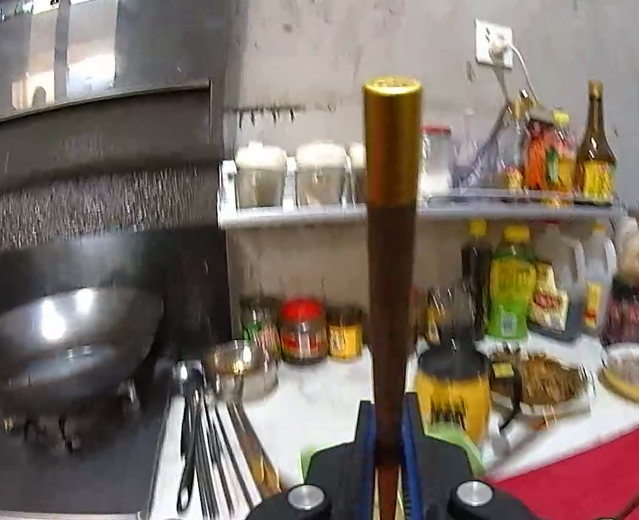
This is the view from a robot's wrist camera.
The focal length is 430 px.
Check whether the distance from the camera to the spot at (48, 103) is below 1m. yes
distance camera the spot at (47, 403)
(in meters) Estimated at 0.443m.
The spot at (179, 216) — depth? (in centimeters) I'd say 73.1cm.
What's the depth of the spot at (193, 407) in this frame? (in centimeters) It's about 62.1cm away.
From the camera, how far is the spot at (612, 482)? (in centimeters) Its depth is about 38.3cm.
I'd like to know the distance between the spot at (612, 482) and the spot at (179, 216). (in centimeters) 77.1cm
